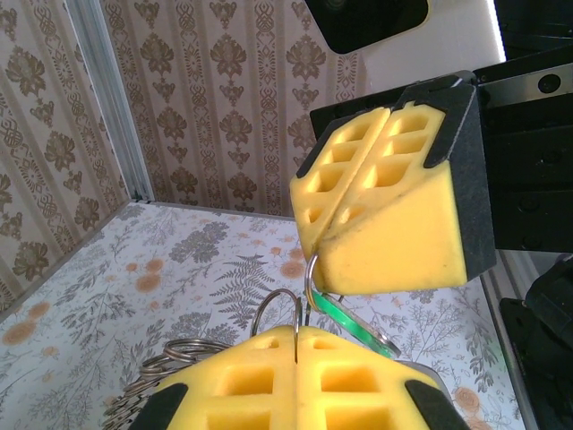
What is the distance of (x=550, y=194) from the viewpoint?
117 millimetres

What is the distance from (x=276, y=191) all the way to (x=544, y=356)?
1.724ft

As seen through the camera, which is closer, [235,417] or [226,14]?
[235,417]

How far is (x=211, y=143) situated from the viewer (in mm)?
731

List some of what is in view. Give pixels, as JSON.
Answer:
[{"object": "green key", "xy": [348, 321]}, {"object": "keyring", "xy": [277, 292]}]

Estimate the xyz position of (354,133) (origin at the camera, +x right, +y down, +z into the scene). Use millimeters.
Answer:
(22, -28, 119)

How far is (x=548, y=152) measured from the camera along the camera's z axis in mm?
116

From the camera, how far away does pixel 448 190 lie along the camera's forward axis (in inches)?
3.32

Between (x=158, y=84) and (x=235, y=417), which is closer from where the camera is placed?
(x=235, y=417)

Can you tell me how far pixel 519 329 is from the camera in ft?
1.539

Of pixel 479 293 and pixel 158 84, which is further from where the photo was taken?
pixel 158 84

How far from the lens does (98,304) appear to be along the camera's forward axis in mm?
535

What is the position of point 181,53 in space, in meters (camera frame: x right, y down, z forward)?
(-0.199, -0.298, 0.636)

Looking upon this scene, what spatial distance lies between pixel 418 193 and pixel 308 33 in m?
0.569

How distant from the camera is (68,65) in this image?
615 mm

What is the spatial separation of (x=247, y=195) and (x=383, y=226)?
71.4 cm

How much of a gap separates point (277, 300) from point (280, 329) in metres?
0.461

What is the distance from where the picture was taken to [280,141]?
2.268ft
